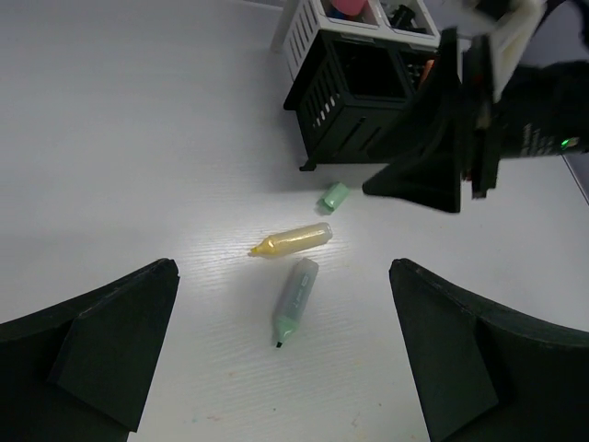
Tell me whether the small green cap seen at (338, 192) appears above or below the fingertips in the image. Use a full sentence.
In the image, the small green cap seen at (338, 192) is above the fingertips.
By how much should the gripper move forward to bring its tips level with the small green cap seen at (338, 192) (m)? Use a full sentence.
The along-axis distance from the fingertips to the small green cap seen at (338, 192) works out to 0.24 meters.
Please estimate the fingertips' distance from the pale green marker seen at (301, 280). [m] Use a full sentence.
From the fingertips, the distance to the pale green marker seen at (301, 280) comes to 0.25 meters.
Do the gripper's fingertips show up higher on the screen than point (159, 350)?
Yes.
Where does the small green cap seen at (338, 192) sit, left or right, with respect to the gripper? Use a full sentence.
Measured against the claw, the small green cap seen at (338, 192) lies right.
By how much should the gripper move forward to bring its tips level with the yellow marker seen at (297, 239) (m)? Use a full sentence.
Along the tool axis, the yellow marker seen at (297, 239) sits beyond the tool tip by 0.17 meters.
